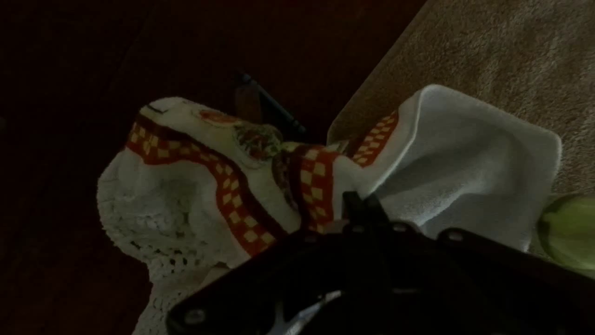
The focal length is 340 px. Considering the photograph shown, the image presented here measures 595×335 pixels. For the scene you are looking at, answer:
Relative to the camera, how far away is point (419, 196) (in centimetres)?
26.9

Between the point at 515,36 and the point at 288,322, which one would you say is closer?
the point at 288,322

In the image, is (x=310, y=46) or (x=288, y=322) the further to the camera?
(x=310, y=46)

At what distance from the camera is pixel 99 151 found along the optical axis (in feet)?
1.03

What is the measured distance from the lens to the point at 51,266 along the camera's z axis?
1.066 feet

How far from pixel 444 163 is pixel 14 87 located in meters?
0.38

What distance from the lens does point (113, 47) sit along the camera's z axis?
30.3cm

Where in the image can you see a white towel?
(321, 182)

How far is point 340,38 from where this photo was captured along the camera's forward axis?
1.008 feet

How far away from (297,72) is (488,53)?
0.568 feet

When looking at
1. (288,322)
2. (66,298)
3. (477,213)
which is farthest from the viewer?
(66,298)

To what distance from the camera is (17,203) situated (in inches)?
12.50

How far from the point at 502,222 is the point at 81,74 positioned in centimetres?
38.8

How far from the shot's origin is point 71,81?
12.03 inches

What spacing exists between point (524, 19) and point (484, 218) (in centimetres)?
18.1

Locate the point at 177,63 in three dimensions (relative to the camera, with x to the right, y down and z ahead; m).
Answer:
(-0.110, -0.095, 0.306)

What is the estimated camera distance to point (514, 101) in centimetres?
31.2

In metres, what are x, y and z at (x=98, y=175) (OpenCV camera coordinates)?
(-0.187, 0.005, 0.316)
